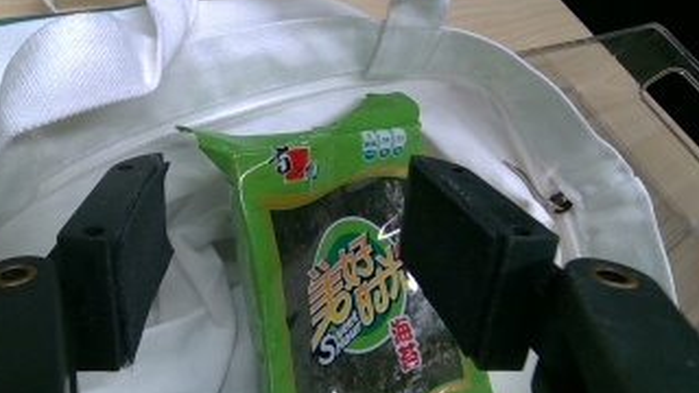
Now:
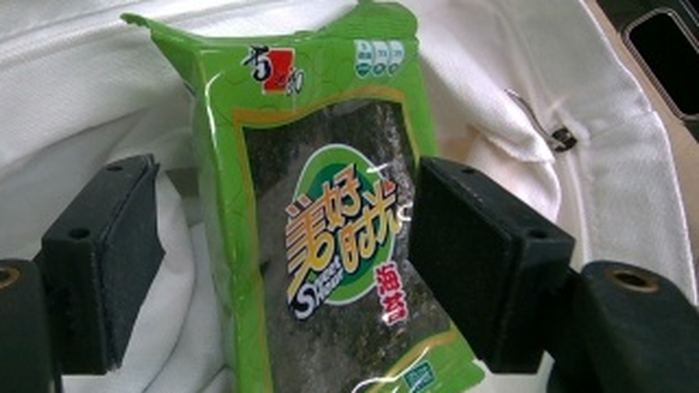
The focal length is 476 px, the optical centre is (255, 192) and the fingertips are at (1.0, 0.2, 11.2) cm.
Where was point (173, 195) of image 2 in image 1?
[216, 260]
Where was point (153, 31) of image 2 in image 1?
[200, 140]
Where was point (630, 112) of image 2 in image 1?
[614, 178]
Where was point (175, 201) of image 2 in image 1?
[218, 266]
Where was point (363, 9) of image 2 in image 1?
[370, 103]
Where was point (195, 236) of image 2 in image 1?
[235, 296]
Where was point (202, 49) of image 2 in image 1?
[236, 153]
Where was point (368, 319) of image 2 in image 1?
[385, 367]
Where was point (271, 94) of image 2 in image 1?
[292, 183]
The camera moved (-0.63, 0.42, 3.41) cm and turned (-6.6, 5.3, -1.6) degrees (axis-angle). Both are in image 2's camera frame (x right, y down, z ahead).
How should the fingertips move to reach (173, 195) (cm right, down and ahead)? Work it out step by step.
Same point in image 1: (216, 260)
Lens distortion: small
Without the rotation = (216, 260) rotated by (6.6, -5.3, 1.6) degrees = (171, 203)
Disparity in y = 203 − 195 = 8 px, too small to triangulate
Depth by eye ≈ 16.1 cm
Right of the camera = (x − centre x) × depth / focal length = (173 − 255) × 16.1 / 476 = -2.8 cm
Down from the camera = (y − centre y) × depth / focal length = (195 − 192) × 16.1 / 476 = 0.1 cm
Offset = (right, down, depth) − fingertips = (-2.8, 0.1, 16.1) − (1.0, 0.2, 11.2) = (-3.8, -0.1, 4.9) cm
If I closed now, would that point be between the fingertips? no
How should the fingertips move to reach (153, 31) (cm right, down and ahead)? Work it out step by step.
Same point in image 1: (200, 140)
Lens distortion: small
Without the rotation = (200, 140) rotated by (6.6, -5.3, 1.6) degrees = (155, 80)
Disparity in y = 80 − 31 = 49 px
Pixels from centre = 80 − 192 = -112 px
Depth = (focal length × move down − pixels from centre × move ahead) / disparity = (476 × 0.42 − (-112) × 3.41) / 49 = (199.92 − (-381.92)) / 49 = 581.84 / 49 = 11.9 cm
Right of the camera = (x − centre x) × depth / focal length = (153 − 255) × 11.9 / 476 = -2.5 cm
Down from the camera = (y − centre y) × depth / focal length = (31 − 192) × 11.9 / 476 = -4.0 cm
Offset = (right, down, depth) − fingertips = (-2.5, -4.0, 11.9) − (1.0, 0.2, 11.2) = (-3.5, -4.2, 0.7) cm
If I closed now, would that point be between the fingertips? no
